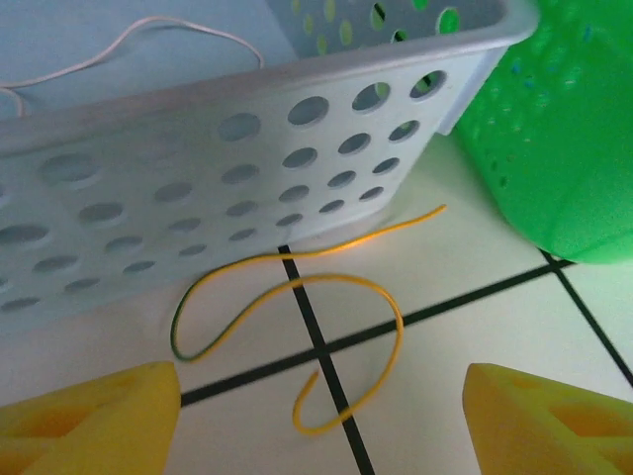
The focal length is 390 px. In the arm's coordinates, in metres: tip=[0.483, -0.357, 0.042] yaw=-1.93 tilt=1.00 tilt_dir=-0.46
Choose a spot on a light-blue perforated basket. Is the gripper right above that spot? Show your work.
Light-blue perforated basket: pixel (247, 148)
Spot straight below the gripper: (305, 400)
Gap right in the picture ≈ -0.020 m
Gap up in the picture ≈ 0.040 m
Picture right, in the arm's axes = (cos(yaw), sin(yaw)) = (cos(-1.93), sin(-1.93)) = (-0.352, -0.936)
Picture up, in the arm's axes = (-sin(yaw), cos(yaw)) = (0.936, -0.352)
Move = gap right · picture right + gap up · picture up = -0.020 · (-0.352, -0.936) + 0.040 · (0.936, -0.352) = (0.044, 0.005) m
Goal = tip + move = (0.483, -0.357) + (0.044, 0.005) = (0.527, -0.352) m
Length of the move = √(0.044² + 0.005²) = 0.044 m
Lined up (within 0.02 m)? 0.044 ≥ 0.02, so no
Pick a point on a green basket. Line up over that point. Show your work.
Green basket: pixel (554, 129)
Spot straight below the gripper: (305, 400)
Gap right in the picture ≈ 0.066 m
Gap up in the picture ≈ 0.069 m
Picture right, in the arm's axes = (cos(yaw), sin(yaw)) = (cos(-1.93), sin(-1.93)) = (-0.352, -0.936)
Picture up, in the arm's axes = (-sin(yaw), cos(yaw)) = (0.936, -0.352)
Move = gap right · picture right + gap up · picture up = 0.066 · (-0.352, -0.936) + 0.069 · (0.936, -0.352) = (0.041, -0.086) m
Goal = tip + move = (0.483, -0.357) + (0.041, -0.086) = (0.524, -0.443) m
Length of the move = √(0.041² + (-0.086)²) = 0.095 m
Already lined up (within 0.02 m)? 0.095 ≥ 0.02, so no
